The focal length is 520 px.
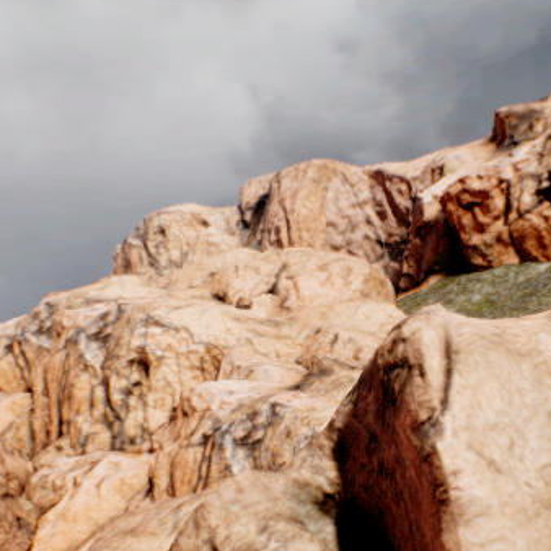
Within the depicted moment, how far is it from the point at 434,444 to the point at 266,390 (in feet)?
112

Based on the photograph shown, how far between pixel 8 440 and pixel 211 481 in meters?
35.1

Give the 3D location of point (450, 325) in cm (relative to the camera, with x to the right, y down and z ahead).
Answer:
(156, 45, 442)

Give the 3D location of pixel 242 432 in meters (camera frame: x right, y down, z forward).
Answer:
(-1.62, 8.10, 26.25)

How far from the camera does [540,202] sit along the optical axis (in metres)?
52.6

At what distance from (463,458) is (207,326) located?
44408 mm

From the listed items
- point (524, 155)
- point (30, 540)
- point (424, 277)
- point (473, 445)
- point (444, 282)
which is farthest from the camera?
point (424, 277)

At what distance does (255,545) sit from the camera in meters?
4.76

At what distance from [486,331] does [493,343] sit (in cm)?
15

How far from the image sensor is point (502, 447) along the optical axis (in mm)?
3521

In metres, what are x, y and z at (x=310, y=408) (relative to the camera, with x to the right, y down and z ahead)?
(1.85, 6.84, 25.95)

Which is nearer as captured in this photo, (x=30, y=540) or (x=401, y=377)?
(x=401, y=377)

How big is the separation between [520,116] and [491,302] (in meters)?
37.5

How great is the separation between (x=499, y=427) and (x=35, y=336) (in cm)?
6403

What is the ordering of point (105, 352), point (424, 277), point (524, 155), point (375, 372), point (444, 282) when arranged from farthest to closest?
point (424, 277) → point (444, 282) → point (524, 155) → point (105, 352) → point (375, 372)

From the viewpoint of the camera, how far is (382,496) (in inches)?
182

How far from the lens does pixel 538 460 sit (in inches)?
139

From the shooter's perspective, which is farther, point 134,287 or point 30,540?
point 134,287

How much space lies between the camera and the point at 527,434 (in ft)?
12.0

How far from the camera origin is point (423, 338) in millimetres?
4072

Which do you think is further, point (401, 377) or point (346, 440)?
point (346, 440)

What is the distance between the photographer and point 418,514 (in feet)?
12.5

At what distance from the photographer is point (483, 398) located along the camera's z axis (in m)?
3.76
